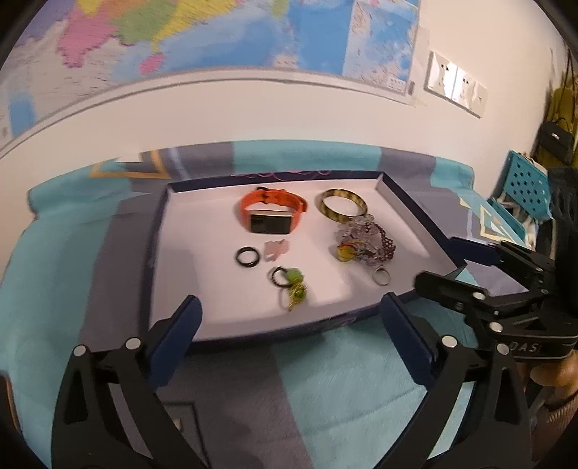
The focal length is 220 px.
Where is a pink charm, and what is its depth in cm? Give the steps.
Position in the image: (274, 248)
Edge pixels: (263, 252), (288, 248)
Apparent size = √((288 − 263)² + (252 − 248)²) = 25 px
True size ≈ 2.3 cm
Distance from the camera = focal length × true size / apparent size = 220 × 2.3 / 25 = 20.2 cm
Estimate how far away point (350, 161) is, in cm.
35.0
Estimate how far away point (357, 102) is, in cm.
30.4
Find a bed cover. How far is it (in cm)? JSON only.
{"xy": [328, 399], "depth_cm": 11.7}
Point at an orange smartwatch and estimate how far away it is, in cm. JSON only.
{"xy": [267, 222], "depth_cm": 21.3}
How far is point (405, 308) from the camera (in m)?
0.088
